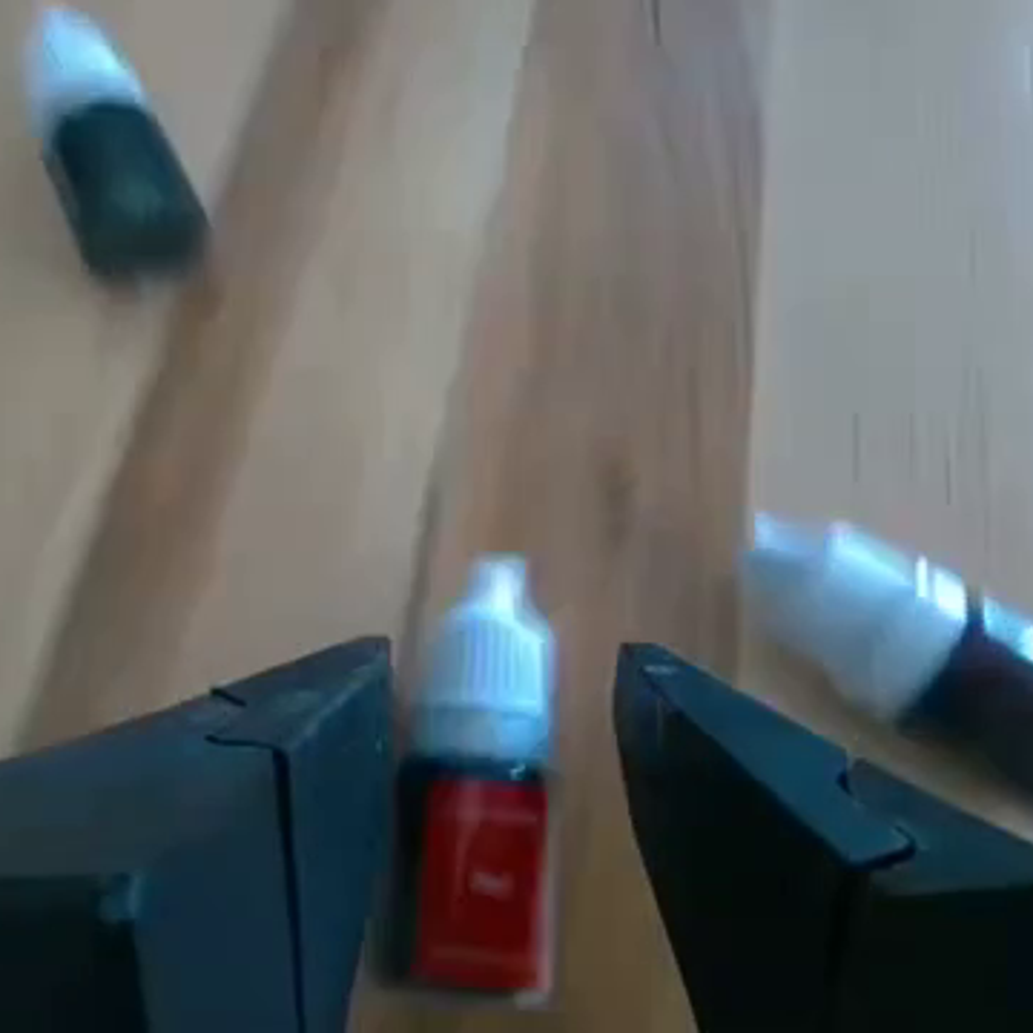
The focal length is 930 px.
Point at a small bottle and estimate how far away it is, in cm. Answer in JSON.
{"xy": [133, 205], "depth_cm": 13.1}
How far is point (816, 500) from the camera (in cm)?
13.3
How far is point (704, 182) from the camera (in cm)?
15.7
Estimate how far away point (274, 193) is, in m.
0.15
